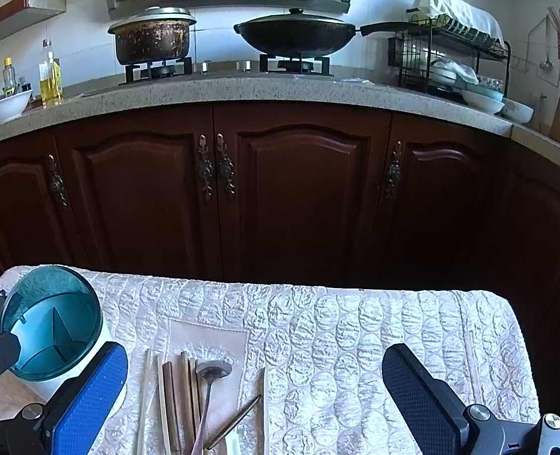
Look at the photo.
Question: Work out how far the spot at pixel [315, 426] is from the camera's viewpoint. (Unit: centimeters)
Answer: It's 26.9 centimetres away.

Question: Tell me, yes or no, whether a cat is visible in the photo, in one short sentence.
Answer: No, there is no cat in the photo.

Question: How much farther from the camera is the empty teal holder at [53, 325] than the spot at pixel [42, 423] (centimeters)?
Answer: by 20.2 centimetres

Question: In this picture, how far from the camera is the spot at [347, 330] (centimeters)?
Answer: The camera is 34.7 centimetres from the spot at [347, 330].

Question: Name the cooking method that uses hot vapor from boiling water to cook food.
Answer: Steaming

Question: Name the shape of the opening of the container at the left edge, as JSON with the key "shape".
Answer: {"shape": "round"}

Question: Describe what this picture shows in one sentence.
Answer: Two blue-padded gripper jaws reach over a quilted surface holding chopsticks, a spoon and a teal-lined container, with dark wooden kitchen cabinets and a stove behind.

